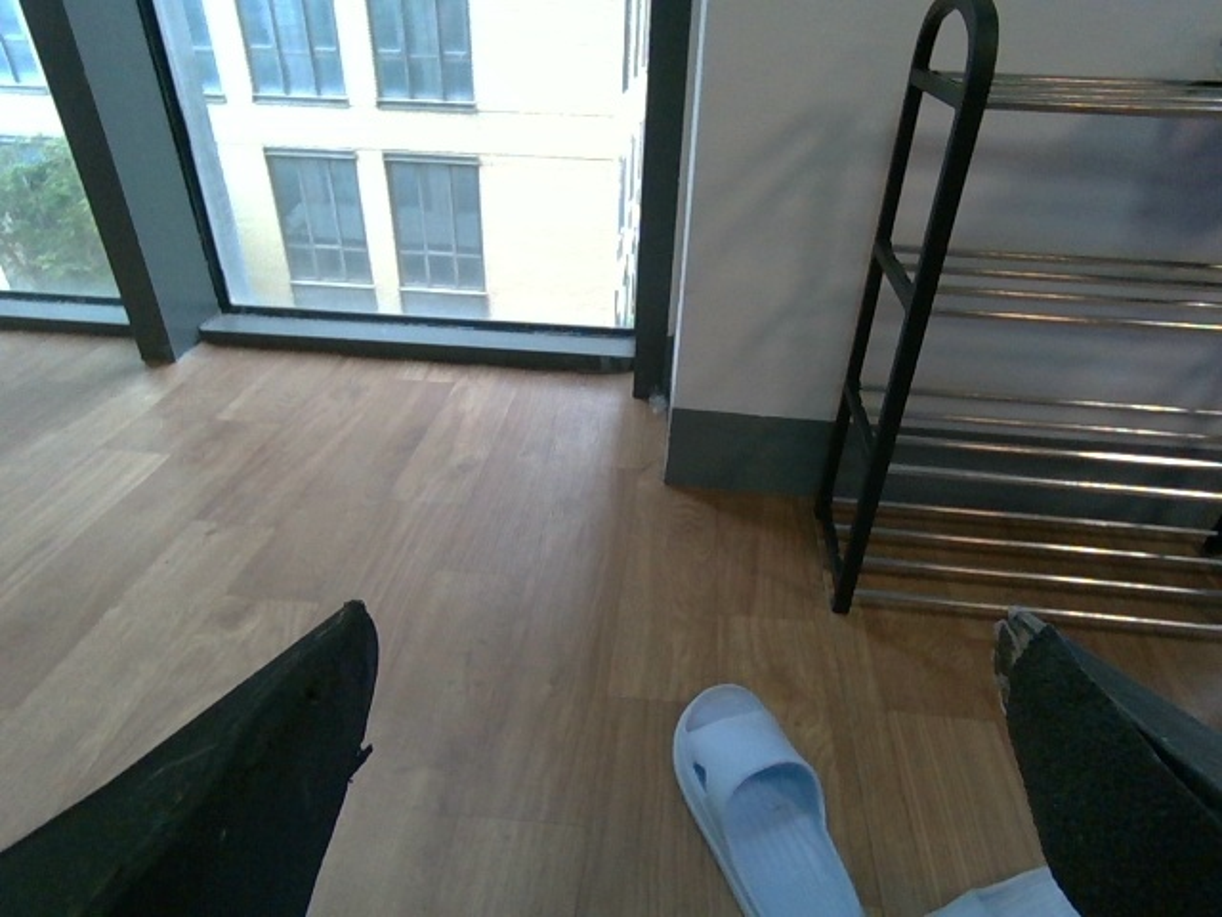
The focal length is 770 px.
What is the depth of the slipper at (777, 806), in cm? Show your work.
True size: about 9.8 cm
Opposite edges: (707, 841), (820, 785)
Apparent size = sqrt((820 - 707)^2 + (841 - 785)^2) = 126 px
Depth = focal length * true size / apparent size = 770 * 9.8 / 126 = 59.9 cm
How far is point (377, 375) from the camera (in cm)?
128.9
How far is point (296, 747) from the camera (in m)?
0.08
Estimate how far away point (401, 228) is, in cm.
148.3
